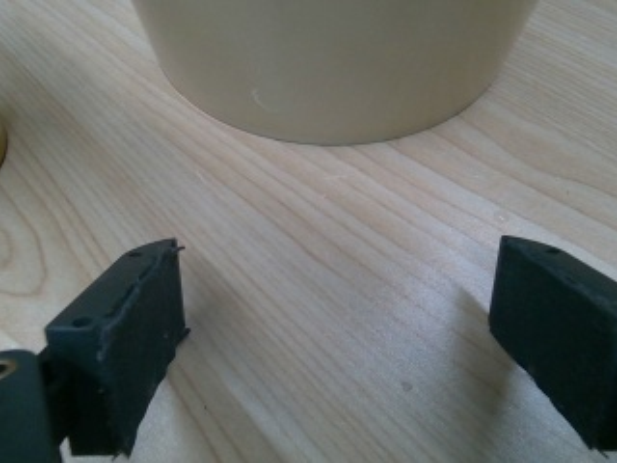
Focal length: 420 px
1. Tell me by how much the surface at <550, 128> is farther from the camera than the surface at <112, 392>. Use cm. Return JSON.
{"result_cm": 7.6}
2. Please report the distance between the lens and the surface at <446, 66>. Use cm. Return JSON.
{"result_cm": 11.3}
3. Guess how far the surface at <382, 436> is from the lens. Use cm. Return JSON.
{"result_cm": 9.1}
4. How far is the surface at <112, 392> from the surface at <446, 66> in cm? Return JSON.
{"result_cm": 10.8}
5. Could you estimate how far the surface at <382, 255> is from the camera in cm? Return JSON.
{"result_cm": 11.2}
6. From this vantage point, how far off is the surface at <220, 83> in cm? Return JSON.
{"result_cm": 11.9}
